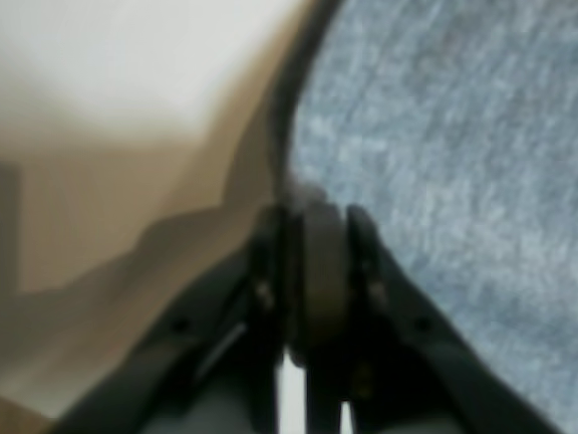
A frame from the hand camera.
The camera is separated from point (125, 350) by 138 millimetres.
Judging by eye, point (292, 148) is 131 millimetres from the camera.
Point (4, 313) appears at a camera distance of 138 millimetres.
